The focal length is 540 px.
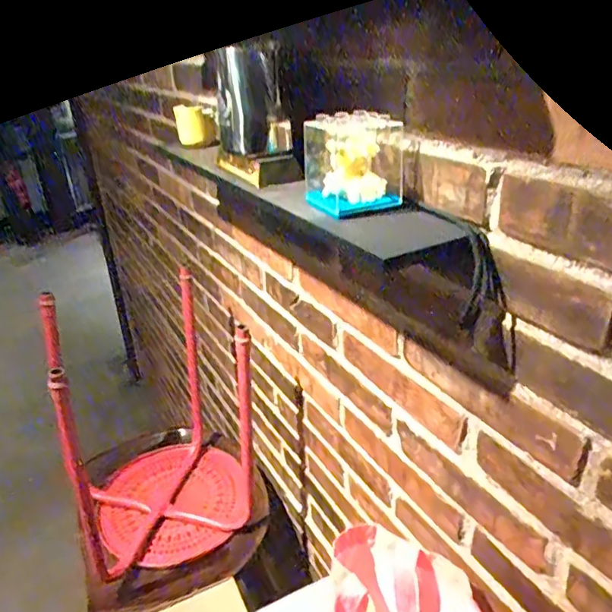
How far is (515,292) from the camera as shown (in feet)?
1.431

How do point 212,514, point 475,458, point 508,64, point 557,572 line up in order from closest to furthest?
1. point 508,64
2. point 557,572
3. point 475,458
4. point 212,514

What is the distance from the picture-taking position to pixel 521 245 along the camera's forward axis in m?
0.429

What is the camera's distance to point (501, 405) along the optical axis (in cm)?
48.5

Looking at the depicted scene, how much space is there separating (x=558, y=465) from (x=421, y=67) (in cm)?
34.9

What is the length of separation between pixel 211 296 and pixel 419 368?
637mm

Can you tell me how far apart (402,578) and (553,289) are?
38.1cm

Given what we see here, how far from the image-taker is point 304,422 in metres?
0.928

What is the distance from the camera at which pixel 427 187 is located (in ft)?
1.637

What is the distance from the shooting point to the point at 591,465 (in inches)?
16.38

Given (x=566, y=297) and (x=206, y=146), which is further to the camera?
(x=206, y=146)

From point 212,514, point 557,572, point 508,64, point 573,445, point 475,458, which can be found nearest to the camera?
point 508,64

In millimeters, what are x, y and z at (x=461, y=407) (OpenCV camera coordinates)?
(154, 100, 538)

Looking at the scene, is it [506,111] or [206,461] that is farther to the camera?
[206,461]

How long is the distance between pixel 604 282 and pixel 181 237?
118.5cm

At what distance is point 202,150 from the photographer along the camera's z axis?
107.3 cm

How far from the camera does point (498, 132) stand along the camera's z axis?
1.361 feet

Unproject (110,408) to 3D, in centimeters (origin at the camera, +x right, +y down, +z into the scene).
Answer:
(-39.5, 20.8, 109.8)

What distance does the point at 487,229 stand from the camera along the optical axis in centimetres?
45.7

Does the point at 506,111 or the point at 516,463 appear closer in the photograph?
the point at 506,111

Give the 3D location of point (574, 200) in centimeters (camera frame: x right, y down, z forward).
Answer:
(18.5, -7.3, 37.4)

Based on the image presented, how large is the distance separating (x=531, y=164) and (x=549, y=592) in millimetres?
381

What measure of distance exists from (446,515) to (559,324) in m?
0.295
